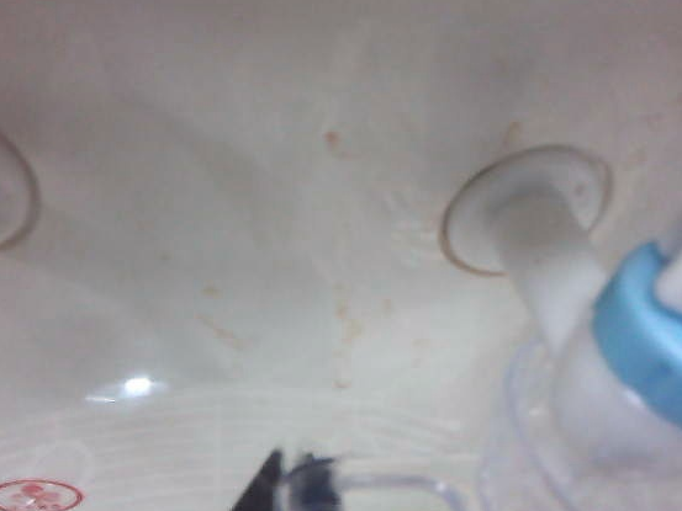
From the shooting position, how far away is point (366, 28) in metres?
0.078

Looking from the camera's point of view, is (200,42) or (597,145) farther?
(597,145)

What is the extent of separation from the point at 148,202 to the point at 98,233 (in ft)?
0.038

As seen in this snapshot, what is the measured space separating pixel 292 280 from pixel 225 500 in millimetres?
108

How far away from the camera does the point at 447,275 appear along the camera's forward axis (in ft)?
0.390

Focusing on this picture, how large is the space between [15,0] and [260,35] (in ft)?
0.100

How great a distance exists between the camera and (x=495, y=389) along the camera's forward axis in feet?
0.520

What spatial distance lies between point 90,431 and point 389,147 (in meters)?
0.107

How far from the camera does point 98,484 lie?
0.538 ft

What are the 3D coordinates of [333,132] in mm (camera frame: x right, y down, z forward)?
(-1, -20, 89)

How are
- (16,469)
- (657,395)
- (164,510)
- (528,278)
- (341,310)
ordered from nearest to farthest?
(657,395) → (528,278) → (341,310) → (16,469) → (164,510)

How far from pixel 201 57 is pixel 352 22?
2.1 cm

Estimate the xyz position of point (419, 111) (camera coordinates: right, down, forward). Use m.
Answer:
(0.013, -0.023, 0.088)

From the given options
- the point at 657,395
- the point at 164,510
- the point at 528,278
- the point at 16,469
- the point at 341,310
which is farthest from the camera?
the point at 164,510

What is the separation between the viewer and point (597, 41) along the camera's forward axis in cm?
8.4

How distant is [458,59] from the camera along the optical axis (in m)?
0.083

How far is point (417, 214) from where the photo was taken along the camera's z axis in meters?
0.105

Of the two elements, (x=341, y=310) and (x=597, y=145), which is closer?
(x=597, y=145)

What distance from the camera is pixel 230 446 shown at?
0.159 meters

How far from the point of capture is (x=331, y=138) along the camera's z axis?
0.090m

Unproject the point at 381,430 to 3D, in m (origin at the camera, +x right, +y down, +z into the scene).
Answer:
(0.012, 0.052, 0.168)

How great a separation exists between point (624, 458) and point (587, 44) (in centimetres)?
5.9

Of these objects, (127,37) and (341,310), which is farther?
(341,310)
